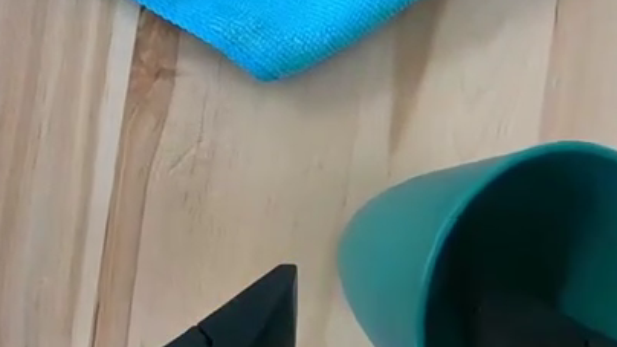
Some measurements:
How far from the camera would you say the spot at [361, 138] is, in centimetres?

Approximately 21.1 centimetres

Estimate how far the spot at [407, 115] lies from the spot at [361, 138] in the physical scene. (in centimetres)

Approximately 2.4 centimetres

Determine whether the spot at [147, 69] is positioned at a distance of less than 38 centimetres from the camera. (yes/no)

Yes

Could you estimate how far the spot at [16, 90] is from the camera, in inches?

Approximately 7.2 inches

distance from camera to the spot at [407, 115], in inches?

Approximately 8.5 inches

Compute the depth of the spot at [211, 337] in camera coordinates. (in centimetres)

Approximately 7.0 centimetres

